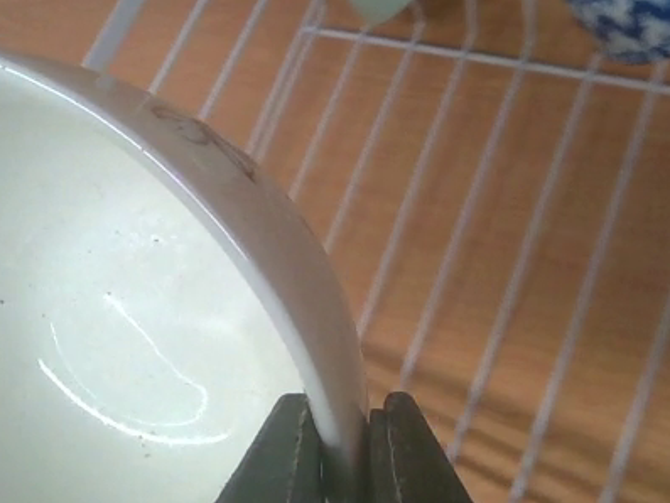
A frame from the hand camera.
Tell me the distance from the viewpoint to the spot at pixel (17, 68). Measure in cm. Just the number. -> 7.8
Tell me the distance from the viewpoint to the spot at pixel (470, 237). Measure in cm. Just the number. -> 30.5
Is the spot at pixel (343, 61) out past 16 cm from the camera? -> Yes
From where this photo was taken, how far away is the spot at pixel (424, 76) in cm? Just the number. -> 34.0
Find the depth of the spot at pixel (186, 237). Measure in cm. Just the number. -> 12.7
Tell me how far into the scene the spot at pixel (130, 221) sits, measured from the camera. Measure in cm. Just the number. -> 12.9
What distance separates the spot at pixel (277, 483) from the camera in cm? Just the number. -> 6.7
